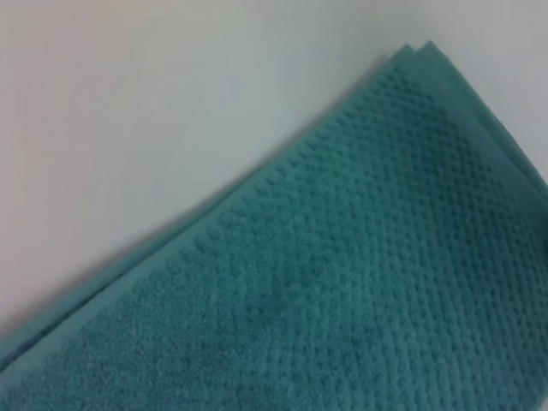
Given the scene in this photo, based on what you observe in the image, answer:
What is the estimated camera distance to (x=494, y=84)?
236mm

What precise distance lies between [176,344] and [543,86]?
0.200 m

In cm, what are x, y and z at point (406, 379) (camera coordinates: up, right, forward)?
(-5.9, 4.7, 18.7)

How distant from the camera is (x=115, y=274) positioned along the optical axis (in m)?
0.167

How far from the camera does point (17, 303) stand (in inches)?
6.35

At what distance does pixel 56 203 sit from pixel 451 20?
17.9 cm

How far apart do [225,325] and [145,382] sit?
0.030m

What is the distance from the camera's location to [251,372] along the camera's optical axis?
17.2cm

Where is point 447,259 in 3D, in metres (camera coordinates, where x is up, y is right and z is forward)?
(-0.019, 0.067, 0.203)

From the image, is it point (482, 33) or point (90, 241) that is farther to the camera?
point (482, 33)

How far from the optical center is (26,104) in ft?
0.563

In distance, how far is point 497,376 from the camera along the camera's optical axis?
0.656ft

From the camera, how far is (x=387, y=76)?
0.686 ft

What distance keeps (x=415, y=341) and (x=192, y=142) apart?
108 mm

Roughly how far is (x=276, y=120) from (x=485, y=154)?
89 millimetres

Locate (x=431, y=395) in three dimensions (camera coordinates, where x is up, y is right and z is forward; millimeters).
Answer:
(-66, 57, 189)

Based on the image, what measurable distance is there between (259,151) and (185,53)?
0.144 feet

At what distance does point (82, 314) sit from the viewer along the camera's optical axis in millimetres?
160

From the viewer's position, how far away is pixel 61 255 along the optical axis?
0.550 ft
